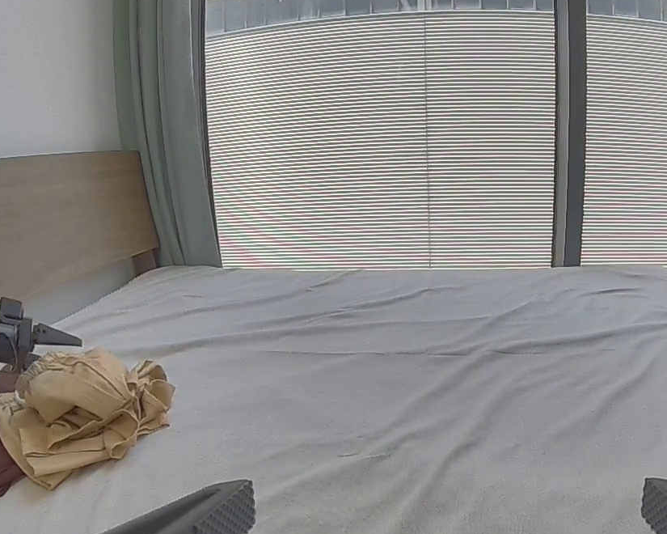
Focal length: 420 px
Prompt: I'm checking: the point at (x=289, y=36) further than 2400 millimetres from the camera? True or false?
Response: false

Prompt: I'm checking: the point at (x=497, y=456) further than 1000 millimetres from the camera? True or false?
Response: false

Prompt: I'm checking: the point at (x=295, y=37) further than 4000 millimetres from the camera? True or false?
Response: false

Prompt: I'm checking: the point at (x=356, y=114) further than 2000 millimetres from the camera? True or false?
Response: false

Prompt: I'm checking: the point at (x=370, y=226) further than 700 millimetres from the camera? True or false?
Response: true

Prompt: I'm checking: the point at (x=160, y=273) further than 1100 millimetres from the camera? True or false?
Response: true

